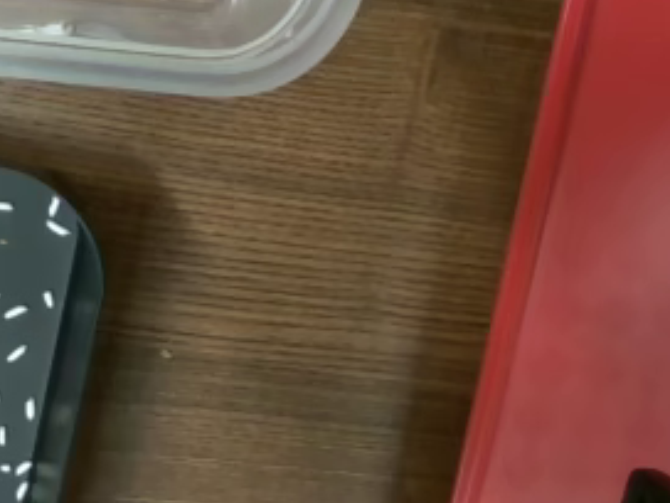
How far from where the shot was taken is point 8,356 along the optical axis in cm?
21.2

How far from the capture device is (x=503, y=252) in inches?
9.33

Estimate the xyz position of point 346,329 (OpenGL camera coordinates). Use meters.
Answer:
(0.002, -0.022, -0.234)

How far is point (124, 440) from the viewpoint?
0.755 feet

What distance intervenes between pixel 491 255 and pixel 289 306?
0.196ft

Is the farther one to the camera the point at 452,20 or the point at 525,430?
the point at 525,430

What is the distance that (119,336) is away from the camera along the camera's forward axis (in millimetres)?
221

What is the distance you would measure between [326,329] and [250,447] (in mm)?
43

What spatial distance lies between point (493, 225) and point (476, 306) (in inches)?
0.97

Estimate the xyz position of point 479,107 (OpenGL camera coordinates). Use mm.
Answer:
(38, 39, -224)

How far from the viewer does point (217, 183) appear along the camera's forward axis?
0.215 metres

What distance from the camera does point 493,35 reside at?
0.718 feet

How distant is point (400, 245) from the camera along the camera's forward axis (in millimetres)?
230

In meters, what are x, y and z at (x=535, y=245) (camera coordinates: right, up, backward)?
(0.056, 0.002, -0.237)

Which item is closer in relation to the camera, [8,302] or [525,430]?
[8,302]

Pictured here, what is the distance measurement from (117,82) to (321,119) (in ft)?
0.349

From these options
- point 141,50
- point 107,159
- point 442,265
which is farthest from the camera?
point 442,265

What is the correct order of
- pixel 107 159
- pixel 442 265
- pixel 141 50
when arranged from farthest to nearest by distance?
1. pixel 442 265
2. pixel 107 159
3. pixel 141 50

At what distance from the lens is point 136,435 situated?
0.756 ft

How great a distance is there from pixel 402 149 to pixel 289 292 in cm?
5.1

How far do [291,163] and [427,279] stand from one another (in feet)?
0.172

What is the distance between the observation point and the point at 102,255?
21.4cm
